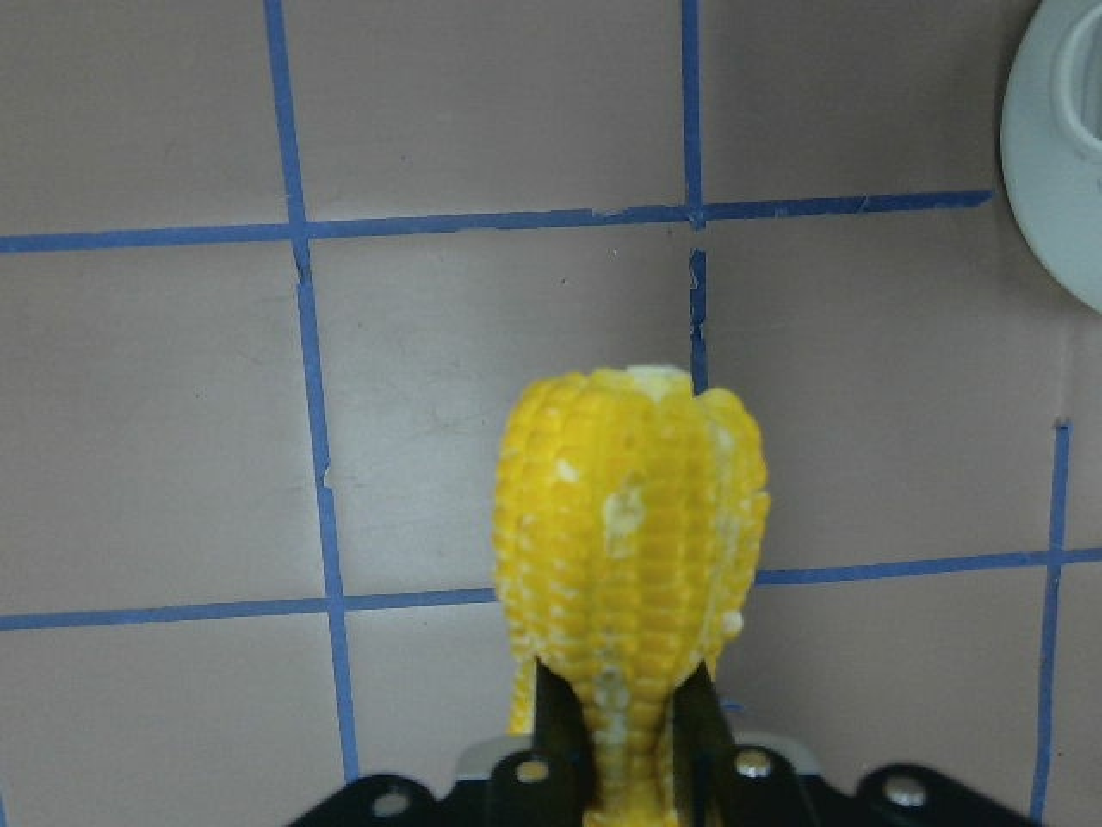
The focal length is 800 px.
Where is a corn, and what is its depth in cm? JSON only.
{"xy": [632, 503], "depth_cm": 14.0}
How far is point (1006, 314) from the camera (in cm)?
50.4
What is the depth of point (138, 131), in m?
0.46
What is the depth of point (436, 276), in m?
0.48
